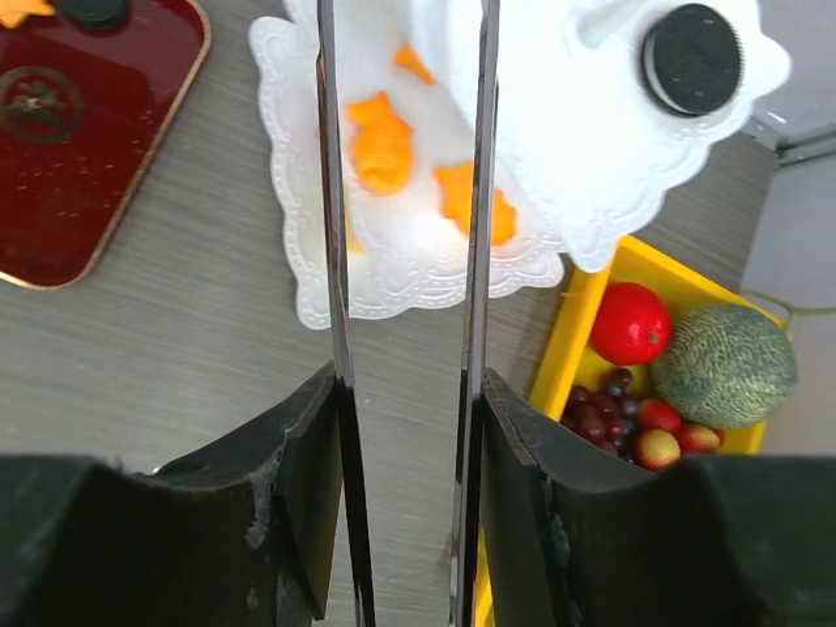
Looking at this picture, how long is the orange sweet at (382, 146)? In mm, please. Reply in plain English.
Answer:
In the real world, the longest dimension of the orange sweet at (382, 146) is about 62 mm.
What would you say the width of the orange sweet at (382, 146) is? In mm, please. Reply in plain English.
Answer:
The width of the orange sweet at (382, 146) is 35 mm.
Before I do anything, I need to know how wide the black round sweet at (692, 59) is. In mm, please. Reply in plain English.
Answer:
Measured across, the black round sweet at (692, 59) comes to 45 mm.
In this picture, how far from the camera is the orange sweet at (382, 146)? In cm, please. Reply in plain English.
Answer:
The camera is separated from the orange sweet at (382, 146) by 29.6 cm.
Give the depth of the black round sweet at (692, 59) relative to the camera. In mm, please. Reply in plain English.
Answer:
The black round sweet at (692, 59) appears at a camera distance of 213 mm.
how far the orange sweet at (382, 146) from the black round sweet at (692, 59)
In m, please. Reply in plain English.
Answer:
A string stretched from the orange sweet at (382, 146) to the black round sweet at (692, 59) would measure 0.160 m.
